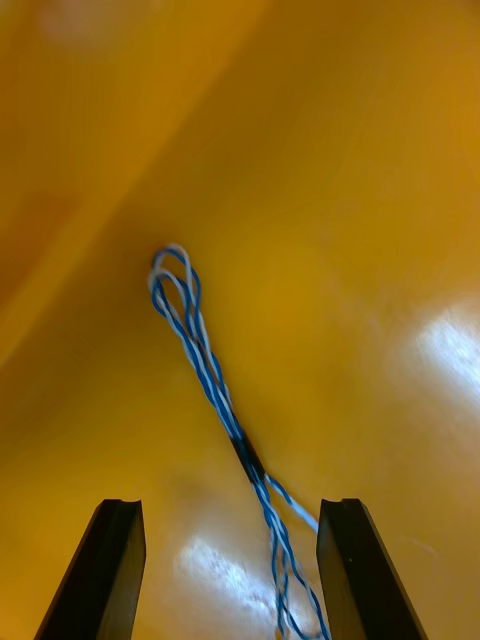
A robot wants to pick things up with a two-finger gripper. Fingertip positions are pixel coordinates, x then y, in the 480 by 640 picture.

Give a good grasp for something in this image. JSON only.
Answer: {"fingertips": [[99, 351], [248, 272]]}

